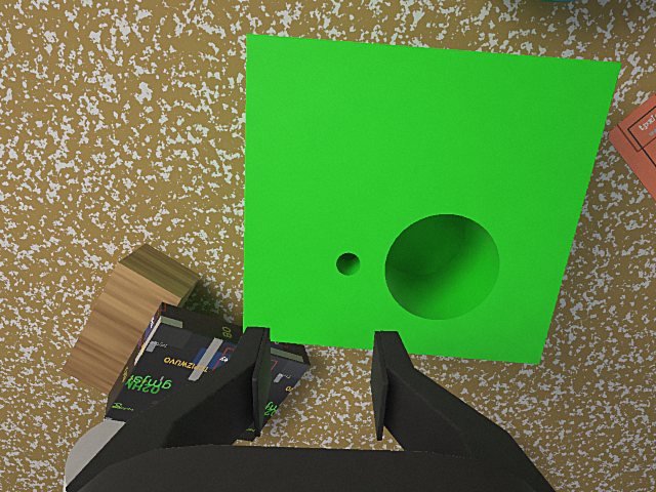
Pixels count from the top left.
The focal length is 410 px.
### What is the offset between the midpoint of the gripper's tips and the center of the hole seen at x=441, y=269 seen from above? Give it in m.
0.045m

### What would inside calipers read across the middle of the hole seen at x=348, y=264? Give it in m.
0.009m

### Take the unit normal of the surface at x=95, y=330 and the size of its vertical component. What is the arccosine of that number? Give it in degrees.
0°

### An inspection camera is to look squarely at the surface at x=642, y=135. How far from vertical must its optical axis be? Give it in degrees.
0°

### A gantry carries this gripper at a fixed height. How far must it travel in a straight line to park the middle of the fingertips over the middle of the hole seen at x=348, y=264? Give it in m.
0.016m

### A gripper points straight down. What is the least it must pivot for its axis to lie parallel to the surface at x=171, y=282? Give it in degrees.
0°

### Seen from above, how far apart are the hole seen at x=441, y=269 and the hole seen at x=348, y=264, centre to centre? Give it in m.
0.035m

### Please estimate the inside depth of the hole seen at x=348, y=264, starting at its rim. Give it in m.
0.017m

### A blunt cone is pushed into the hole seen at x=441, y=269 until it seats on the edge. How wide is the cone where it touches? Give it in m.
0.043m

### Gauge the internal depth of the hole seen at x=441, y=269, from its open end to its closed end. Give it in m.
0.047m

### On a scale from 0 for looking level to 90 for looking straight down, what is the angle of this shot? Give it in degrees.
72°

